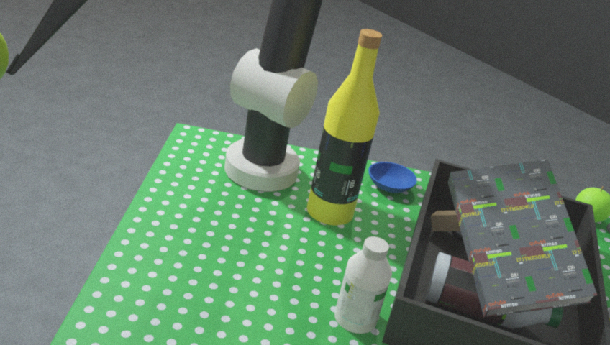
**Question:** Depth-wise, how much farther is the bowl located at (392, 177) than the book located at (519, 238), in metres? Round it. Return JSON.
**Answer:** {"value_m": 0.31}

**Question:** I want to know how far the bottle located at (347, 139) is from the book located at (519, 238). In metres, please. Round it. Return JSON.
**Answer:** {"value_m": 0.27}

**Question:** Is the surface at (408, 300) further away from the camera than the bottle located at (347, 139)? Return JSON.
**Answer:** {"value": false}

**Question:** Can you see whether the surface at (319, 307) or the surface at (303, 164) is farther from the camera? Return JSON.
**Answer:** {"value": "surface at (303, 164)"}

**Question:** Find out if the surface at (577, 313) is farther than 2 m from the camera
Return JSON.
**Answer:** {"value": false}

